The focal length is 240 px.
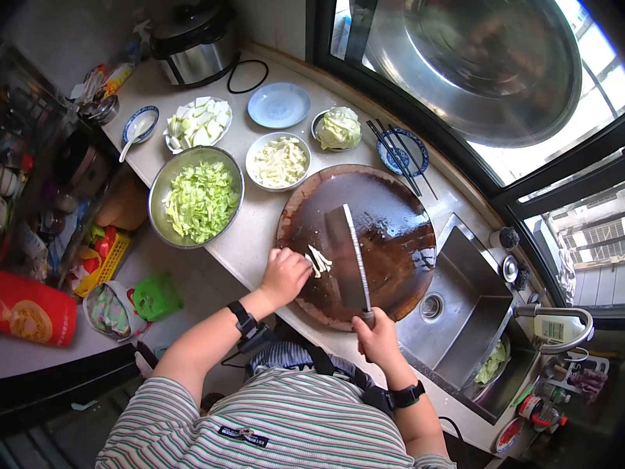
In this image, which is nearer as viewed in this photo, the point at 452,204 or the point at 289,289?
the point at 289,289

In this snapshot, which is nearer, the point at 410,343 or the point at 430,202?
the point at 430,202

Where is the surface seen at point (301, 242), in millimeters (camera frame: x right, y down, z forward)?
(-24, 17, 520)

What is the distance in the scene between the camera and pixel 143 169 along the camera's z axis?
0.569 metres

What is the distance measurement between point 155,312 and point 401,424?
126.1 centimetres

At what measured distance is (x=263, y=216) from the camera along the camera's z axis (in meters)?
0.570

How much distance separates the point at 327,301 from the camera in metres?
0.499

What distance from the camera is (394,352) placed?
13.48 inches

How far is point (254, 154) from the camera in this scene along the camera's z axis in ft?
1.799

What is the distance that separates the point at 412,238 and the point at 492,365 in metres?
0.694

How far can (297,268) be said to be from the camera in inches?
17.35

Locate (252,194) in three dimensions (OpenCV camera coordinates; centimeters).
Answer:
(-15.0, -10.2, 58.7)

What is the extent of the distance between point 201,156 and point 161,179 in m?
0.119

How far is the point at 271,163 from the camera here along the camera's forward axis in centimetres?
54.4

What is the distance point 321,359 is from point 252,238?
31.4cm

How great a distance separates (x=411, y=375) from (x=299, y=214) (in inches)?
15.64

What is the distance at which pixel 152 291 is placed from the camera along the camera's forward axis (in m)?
1.074

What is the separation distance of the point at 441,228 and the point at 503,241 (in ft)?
0.664

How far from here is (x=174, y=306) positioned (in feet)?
3.958

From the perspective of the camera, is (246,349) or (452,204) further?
(452,204)

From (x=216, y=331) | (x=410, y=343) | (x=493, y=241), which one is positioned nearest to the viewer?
(x=216, y=331)

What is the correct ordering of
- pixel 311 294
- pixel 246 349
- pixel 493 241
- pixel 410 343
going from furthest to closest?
1. pixel 410 343
2. pixel 493 241
3. pixel 311 294
4. pixel 246 349

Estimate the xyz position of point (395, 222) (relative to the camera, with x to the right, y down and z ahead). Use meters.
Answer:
(0.195, -0.029, 0.540)
